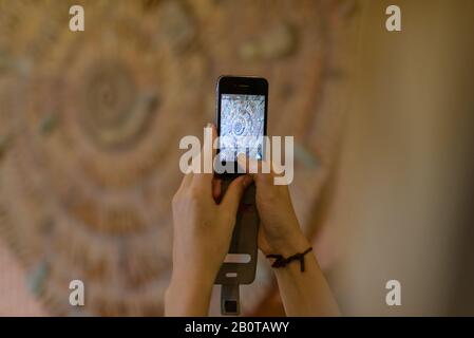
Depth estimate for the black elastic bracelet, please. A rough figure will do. I'd estimate 92 centimetres.
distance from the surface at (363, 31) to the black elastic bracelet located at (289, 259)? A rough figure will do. approx 37 centimetres
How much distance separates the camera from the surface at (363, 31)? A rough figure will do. Around 109 centimetres.
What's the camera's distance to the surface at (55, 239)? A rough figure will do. The surface at (55, 239) sits about 110 centimetres away.
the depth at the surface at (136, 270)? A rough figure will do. I'd say 110 centimetres.
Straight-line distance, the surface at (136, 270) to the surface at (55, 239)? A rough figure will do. About 13 centimetres apart.
